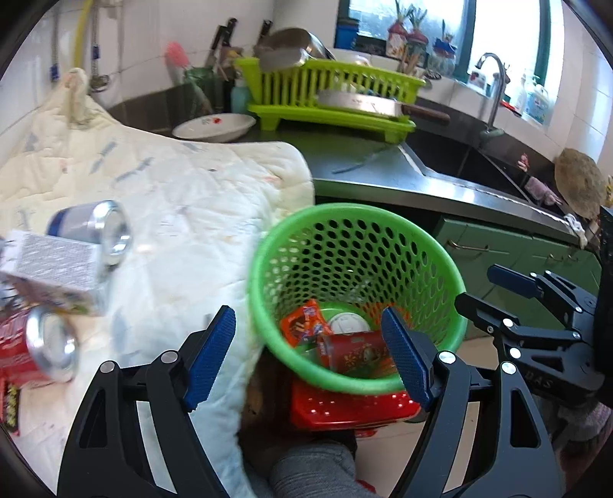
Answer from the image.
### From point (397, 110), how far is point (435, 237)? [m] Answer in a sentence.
My estimate is 0.284 m.

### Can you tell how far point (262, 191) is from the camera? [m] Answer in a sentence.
It's 0.298 m away.

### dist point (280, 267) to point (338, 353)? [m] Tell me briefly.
About 0.171 m apart.

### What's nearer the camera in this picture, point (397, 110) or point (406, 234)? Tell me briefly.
Point (406, 234), by the look of it.

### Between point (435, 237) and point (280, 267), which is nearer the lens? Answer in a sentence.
That would be point (280, 267).

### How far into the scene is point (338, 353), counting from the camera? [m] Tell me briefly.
Maybe 0.355 m.

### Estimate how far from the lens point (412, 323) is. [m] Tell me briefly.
0.343 m, roughly.

